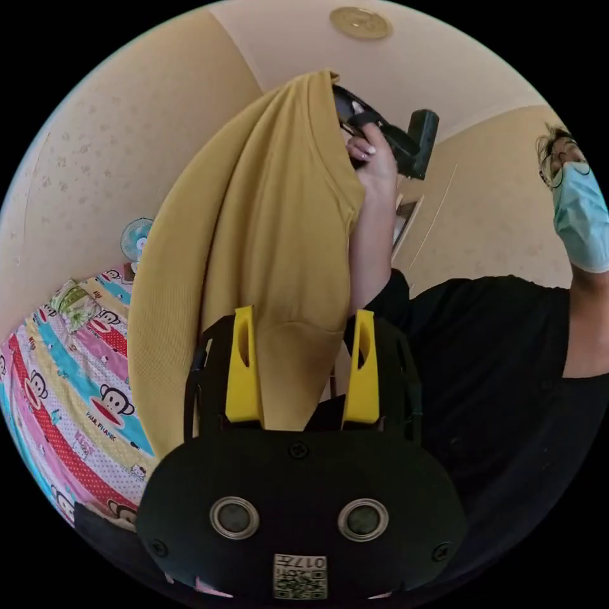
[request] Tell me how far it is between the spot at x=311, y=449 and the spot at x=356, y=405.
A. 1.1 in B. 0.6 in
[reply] A. 1.1 in
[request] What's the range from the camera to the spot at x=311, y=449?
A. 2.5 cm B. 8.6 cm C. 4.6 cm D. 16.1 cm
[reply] C. 4.6 cm
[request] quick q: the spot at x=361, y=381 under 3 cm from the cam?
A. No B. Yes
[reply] A. No
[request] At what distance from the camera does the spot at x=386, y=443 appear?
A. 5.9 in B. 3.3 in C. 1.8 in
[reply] C. 1.8 in
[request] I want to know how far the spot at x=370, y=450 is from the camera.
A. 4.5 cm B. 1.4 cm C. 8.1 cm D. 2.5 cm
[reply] A. 4.5 cm
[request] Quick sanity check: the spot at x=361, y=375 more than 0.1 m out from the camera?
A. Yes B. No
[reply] B. No
